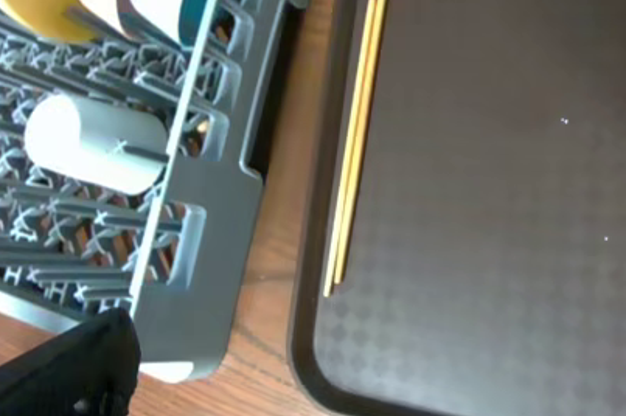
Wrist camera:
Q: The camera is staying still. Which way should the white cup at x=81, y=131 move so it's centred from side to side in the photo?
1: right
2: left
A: 1
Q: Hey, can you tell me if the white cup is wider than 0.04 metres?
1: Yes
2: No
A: 1
